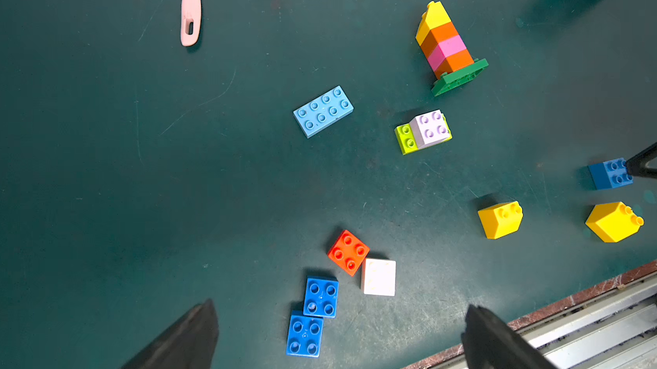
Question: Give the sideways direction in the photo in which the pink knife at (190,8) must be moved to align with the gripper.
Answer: Right

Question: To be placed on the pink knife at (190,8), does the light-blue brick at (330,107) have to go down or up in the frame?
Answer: Up

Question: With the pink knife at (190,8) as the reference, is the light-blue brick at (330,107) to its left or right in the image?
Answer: Right

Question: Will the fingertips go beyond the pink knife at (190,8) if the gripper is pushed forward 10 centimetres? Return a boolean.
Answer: False

